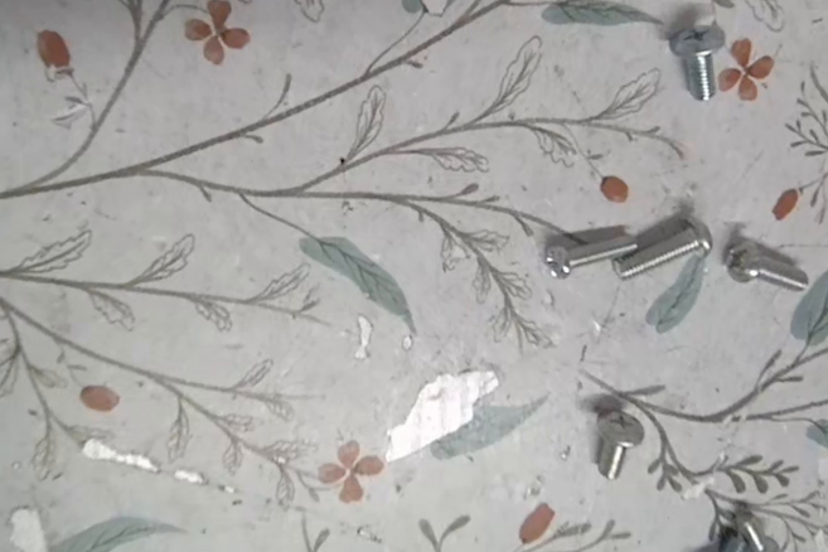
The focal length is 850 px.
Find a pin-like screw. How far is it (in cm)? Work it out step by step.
Pixel: (595, 246)
Edge pixels: (545, 264), (629, 231)
Size in the image = √((629 - 545)² + (264 - 231)²) = 90 px
Actual size ≈ 2.2 cm
Depth = focal length × actual size / size in the image = 850 × 2.2 / 90 = 20.8 cm
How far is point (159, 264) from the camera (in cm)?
18.2
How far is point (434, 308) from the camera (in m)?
0.198
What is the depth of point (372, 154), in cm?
18.7
